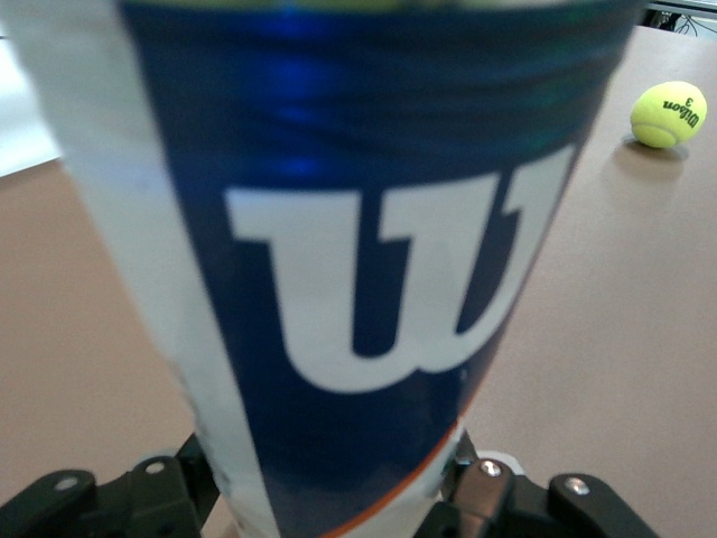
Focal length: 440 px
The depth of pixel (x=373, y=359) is 69 millimeters.
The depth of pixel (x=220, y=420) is 86 millimeters.
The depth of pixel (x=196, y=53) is 42 millimeters.
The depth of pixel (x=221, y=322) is 63 millimeters.
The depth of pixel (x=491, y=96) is 52 millimeters.
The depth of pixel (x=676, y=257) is 331 millimeters.
